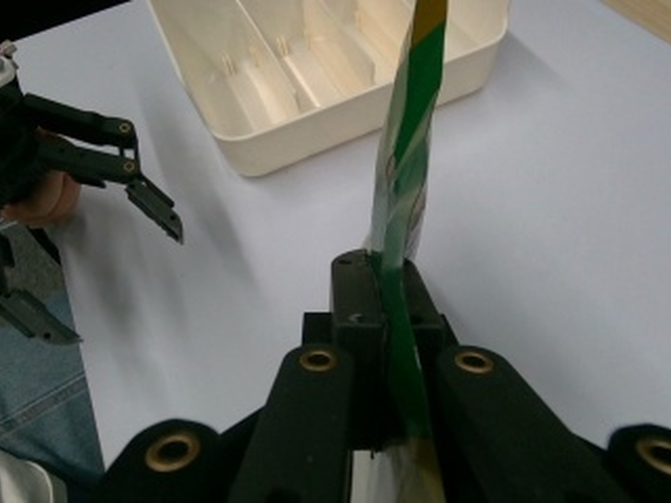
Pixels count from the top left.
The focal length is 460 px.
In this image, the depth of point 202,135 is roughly 366 millimetres.
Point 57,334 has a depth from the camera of 219 millimetres.
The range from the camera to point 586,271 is 280 millimetres.
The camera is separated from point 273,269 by 299 millimetres.
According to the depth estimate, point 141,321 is 288 millimetres from the camera.
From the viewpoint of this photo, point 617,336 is 258 millimetres away.
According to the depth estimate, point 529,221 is 301 millimetres from the camera.
